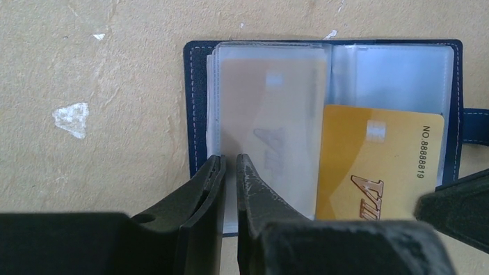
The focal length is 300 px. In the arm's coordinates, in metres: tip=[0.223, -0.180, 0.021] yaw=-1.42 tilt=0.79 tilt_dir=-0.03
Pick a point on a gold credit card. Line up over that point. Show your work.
Gold credit card: at (380, 152)
Where the gripper would land: (228, 156)
Error right in the picture ≈ 0.069 m
Error up in the picture ≈ 0.006 m
Picture right, in the arm's axes = (cos(yaw), sin(yaw)) = (cos(-1.42), sin(-1.42)) = (0.150, -0.989)
Picture up, in the arm's axes = (-sin(yaw), cos(yaw)) = (0.989, 0.150)
Move = error right × picture right + error up × picture up = 0.069 × (0.150, -0.989) + 0.006 × (0.989, 0.150) = (0.016, -0.067) m
New position = tip + move = (0.223, -0.180) + (0.016, -0.067) = (0.239, -0.247) m
Distance to move = √(0.016² + (-0.067)²) = 0.069 m
Lined up before moving (within 0.02 m)? 0.069 ≥ 0.02, so no
